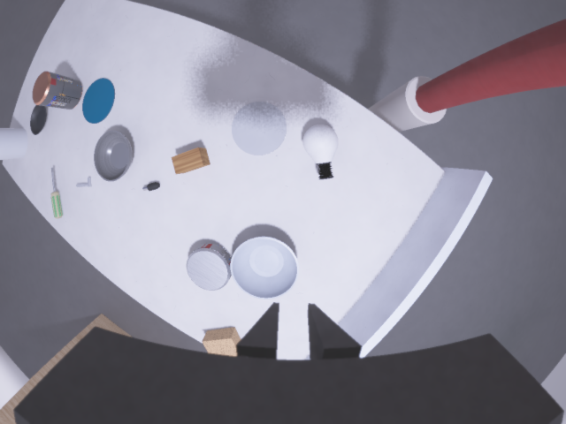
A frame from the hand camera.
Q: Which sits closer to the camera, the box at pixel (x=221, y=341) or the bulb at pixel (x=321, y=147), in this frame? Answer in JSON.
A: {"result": "bulb"}
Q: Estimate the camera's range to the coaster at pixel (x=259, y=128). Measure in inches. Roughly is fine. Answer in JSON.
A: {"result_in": 16}
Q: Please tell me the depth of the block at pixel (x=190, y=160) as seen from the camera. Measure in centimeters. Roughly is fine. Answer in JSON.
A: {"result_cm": 38}
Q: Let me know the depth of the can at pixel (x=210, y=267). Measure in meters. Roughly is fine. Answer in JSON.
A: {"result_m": 0.42}
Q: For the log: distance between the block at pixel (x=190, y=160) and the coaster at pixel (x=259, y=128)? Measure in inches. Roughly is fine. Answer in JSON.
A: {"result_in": 5}
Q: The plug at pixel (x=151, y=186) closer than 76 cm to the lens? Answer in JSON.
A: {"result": true}
